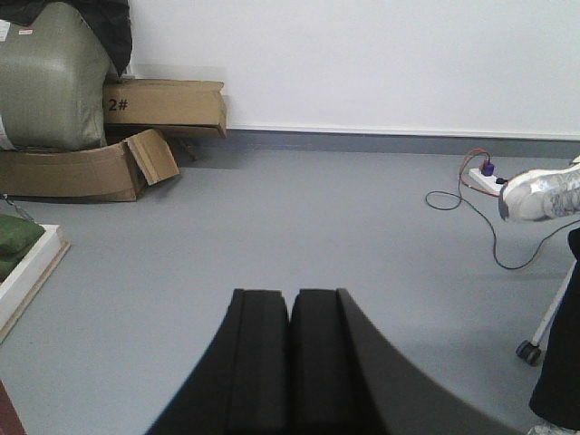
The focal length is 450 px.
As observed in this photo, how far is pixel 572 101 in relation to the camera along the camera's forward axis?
217.9cm

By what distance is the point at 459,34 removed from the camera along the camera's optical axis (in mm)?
2032

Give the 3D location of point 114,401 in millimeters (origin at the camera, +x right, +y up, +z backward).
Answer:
(-429, -494, -1125)

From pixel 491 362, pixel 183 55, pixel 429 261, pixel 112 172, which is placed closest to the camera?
pixel 491 362

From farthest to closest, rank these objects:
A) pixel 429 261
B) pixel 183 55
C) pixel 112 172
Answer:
pixel 183 55, pixel 112 172, pixel 429 261

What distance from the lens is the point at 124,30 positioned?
1945mm

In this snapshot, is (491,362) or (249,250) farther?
(249,250)

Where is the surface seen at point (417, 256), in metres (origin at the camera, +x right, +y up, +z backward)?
(0.474, -0.193, -1.644)

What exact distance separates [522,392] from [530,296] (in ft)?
1.33

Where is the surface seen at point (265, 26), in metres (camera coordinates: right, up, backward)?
(-0.103, 0.805, -2.053)

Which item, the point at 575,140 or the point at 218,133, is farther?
the point at 575,140

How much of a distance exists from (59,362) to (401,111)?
5.922 feet

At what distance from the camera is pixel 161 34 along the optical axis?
2.10 meters

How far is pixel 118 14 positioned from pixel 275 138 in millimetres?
915

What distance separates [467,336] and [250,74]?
1.51 metres

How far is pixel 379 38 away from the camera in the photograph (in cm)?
205.8

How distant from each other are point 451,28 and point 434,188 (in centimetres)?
71.6

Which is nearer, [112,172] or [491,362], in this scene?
[491,362]

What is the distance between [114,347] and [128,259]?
0.40 metres

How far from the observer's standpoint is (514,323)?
4.515ft

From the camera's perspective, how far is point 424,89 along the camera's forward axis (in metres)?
2.18

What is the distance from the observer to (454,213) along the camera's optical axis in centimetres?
190.0

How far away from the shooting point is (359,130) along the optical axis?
91.31 inches
